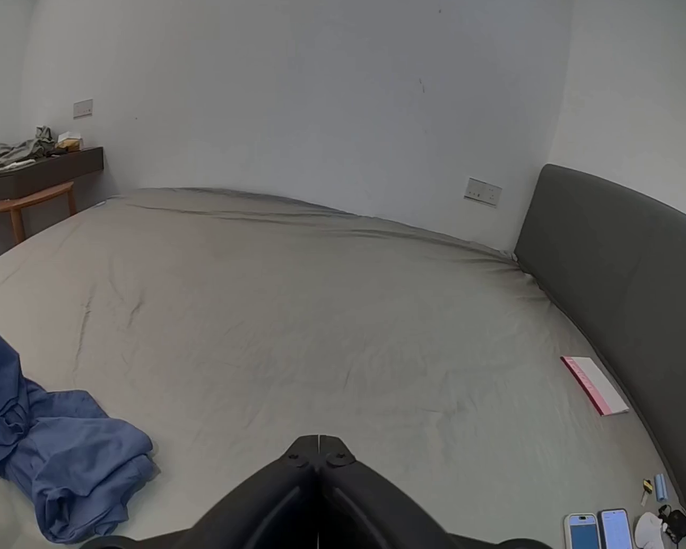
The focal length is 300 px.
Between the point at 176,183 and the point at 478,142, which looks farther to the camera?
the point at 176,183

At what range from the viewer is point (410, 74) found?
3.647 feet

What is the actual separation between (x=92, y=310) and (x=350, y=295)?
588 millimetres

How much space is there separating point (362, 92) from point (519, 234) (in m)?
1.003

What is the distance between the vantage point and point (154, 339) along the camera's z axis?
1.496ft

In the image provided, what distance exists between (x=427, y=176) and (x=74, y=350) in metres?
1.381

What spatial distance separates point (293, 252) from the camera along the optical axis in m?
0.883

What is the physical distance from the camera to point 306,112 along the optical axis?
3.956 ft

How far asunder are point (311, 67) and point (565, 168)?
1147mm

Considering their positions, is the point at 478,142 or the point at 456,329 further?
the point at 478,142

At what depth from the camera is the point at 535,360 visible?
624mm

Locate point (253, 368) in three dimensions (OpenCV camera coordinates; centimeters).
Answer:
(-14.4, 15.1, 45.3)

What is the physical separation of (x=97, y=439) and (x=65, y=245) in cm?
80.8

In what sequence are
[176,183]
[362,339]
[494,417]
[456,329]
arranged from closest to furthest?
[494,417] → [362,339] → [456,329] → [176,183]

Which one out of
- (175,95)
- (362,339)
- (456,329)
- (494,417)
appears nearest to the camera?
(494,417)

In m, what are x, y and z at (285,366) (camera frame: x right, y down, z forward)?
(-0.095, 0.151, 0.472)

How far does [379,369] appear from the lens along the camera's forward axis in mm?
509

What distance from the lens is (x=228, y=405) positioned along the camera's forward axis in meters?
0.379

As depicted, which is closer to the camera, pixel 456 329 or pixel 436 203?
pixel 456 329

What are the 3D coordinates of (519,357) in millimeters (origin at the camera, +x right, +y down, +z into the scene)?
(423, 184, 622)

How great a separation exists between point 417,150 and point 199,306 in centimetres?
111.3

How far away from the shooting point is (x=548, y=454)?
1.242 ft

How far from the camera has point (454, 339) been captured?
2.101ft
